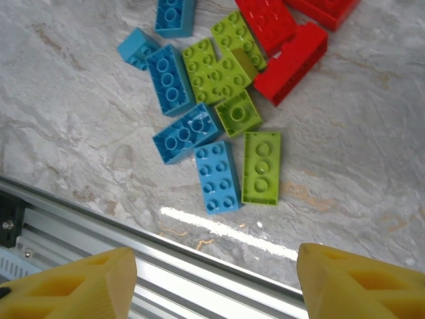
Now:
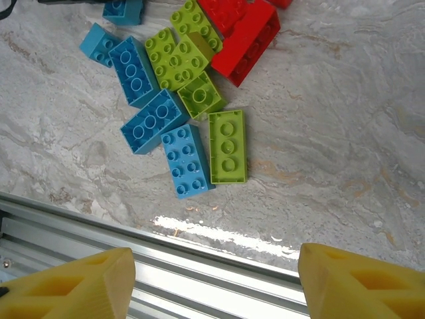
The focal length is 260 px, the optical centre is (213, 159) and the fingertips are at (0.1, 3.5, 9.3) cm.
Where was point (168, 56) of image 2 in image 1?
[207, 68]
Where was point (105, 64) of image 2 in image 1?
[138, 68]
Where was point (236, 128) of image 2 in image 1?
[272, 149]
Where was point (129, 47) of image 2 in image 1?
[167, 54]
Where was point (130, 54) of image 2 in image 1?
[167, 62]
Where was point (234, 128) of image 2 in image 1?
[270, 149]
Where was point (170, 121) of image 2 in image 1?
[205, 136]
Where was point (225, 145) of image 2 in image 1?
[259, 165]
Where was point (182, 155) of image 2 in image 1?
[214, 172]
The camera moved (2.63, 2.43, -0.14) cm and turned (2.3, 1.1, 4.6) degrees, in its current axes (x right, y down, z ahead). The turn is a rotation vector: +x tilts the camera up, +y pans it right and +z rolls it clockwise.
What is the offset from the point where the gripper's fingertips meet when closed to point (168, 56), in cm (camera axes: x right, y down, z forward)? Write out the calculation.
In image 1: (207, 68)
Lens distortion: small
Corrected for the turn = (207, 68) rotated by (-2.3, -1.1, -4.6) degrees = (195, 80)
Disparity in x = 195 - 168 = 27 px
Pixels from centre = 195 - 213 = -18 px
Depth = (focal length · move right - pixels from centre · move ahead) / disparity = (260 · 2.63 - (-18) · (-0.14)) / 27 = (683.8 - 2.52) / 27 = 681.28 / 27 = 25.2 cm
Right of the camera = (x - centre x) · depth / focal length = (168 - 213) · 25.2 / 260 = -4.4 cm
Down from the camera = (y - centre y) · depth / focal length = (56 - 159) · 25.2 / 260 = -10.0 cm
From the fingertips = (right, down, depth) - fingertips = (-4.4, -10.0, 25.2) - (0.1, 3.5, 9.3) = (-4.5, -13.5, 15.9) cm
Between the fingers? no
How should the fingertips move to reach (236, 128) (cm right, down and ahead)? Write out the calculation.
In image 1: (272, 149)
Lens distortion: small
Corrected for the turn = (272, 149) rotated by (-2.3, -1.1, -4.6) degrees = (266, 155)
Disparity in x = 266 - 236 = 30 px
Pixels from centre = 266 - 213 = 53 px
Depth = (focal length · move right - pixels from centre · move ahead) / disparity = (260 · 2.63 - 53 · (-0.14)) / 30 = (683.8 - (-7.42)) / 30 = 691.22 / 30 = 23.0 cm
Right of the camera = (x - centre x) · depth / focal length = (236 - 213) · 23.0 / 260 = 2.0 cm
Down from the camera = (y - centre y) · depth / focal length = (128 - 159) · 23.0 / 260 = -2.7 cm
From the fingertips = (right, down, depth) - fingertips = (2.0, -2.7, 23.0) - (0.1, 3.5, 9.3) = (1.9, -6.2, 13.7) cm
Between the fingers? no
